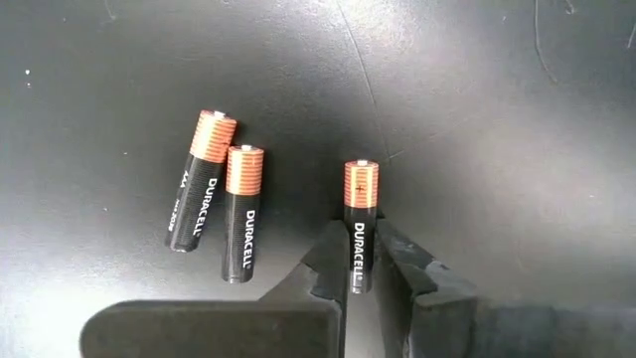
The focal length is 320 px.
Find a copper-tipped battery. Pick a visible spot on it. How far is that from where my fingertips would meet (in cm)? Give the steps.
Where the fingertips would meet: at (354, 235), depth ≈ 10.9 cm
Copper-tipped battery: at (215, 125), depth ≈ 9.5 cm
Ahead = object depth − fingertip depth = 9.5 − 10.9 = -1.4 cm
Right of the fingertips ≈ -4.3 cm
Down from the fingertips ≈ -3.5 cm
Distance = √(ahead² + right² + down²) = √((-1.4)² + (-4.3)² + (-3.5)²) = 5.7 cm
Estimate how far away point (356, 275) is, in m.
0.10
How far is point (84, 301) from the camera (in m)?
0.12
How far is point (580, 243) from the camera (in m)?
0.13
